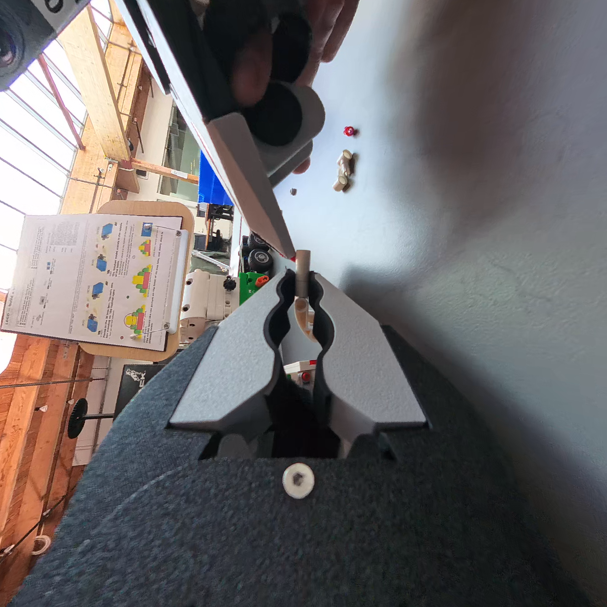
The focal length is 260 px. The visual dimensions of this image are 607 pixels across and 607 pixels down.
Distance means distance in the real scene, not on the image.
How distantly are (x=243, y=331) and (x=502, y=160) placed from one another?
0.104 metres

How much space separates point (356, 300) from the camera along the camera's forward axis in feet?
0.492

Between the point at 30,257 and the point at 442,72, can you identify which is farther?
the point at 30,257

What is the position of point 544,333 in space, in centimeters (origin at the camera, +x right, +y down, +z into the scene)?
(6.4, 0.8, 6.8)

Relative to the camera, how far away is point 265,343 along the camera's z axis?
0.288 ft

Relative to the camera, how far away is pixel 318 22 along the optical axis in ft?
0.405

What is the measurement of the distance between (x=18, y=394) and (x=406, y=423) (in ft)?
21.092

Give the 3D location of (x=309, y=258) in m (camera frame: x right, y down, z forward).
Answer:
(0.003, -0.023, 0.129)

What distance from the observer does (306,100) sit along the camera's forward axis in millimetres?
120

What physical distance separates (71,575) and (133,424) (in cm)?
2.8

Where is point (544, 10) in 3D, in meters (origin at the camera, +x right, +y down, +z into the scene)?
(0.071, -0.087, 0.075)

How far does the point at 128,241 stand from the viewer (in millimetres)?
555

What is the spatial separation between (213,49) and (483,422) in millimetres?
155

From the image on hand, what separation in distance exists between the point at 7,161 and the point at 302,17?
7.734 m

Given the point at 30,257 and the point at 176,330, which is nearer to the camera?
the point at 176,330

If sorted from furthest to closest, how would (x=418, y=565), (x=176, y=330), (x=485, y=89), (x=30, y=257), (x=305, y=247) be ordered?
1. (x=30, y=257)
2. (x=176, y=330)
3. (x=305, y=247)
4. (x=485, y=89)
5. (x=418, y=565)

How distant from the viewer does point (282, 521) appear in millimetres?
45

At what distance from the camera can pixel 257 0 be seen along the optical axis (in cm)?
9.0

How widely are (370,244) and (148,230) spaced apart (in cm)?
56.6

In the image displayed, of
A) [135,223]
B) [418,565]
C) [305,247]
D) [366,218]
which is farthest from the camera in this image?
[135,223]

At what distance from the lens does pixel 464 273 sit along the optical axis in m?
0.090

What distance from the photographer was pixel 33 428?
4.669m
